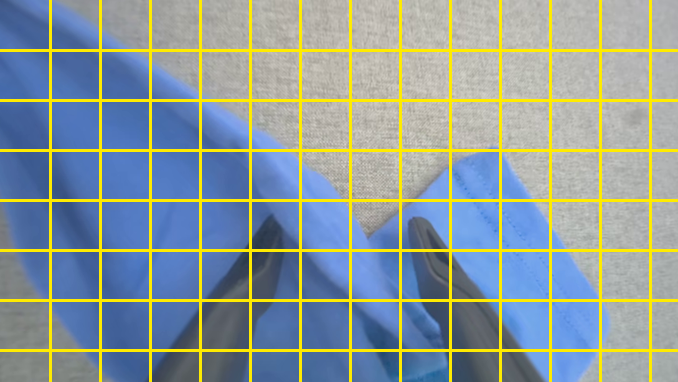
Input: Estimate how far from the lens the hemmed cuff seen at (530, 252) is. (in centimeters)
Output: 13.0 cm
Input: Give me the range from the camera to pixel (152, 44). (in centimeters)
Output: 10.7 cm
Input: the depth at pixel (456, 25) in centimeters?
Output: 14.0 cm
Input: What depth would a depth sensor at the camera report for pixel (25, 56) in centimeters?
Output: 9.2 cm
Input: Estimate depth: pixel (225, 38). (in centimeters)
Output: 11.3 cm
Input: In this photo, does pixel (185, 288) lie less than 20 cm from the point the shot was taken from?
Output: yes
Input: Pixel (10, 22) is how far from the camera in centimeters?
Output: 9.3 cm
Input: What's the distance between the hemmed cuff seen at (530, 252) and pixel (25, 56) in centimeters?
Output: 19.7 cm
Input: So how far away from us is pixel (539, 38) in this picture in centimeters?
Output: 15.2 cm
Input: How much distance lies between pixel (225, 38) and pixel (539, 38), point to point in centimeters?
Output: 14.8 cm
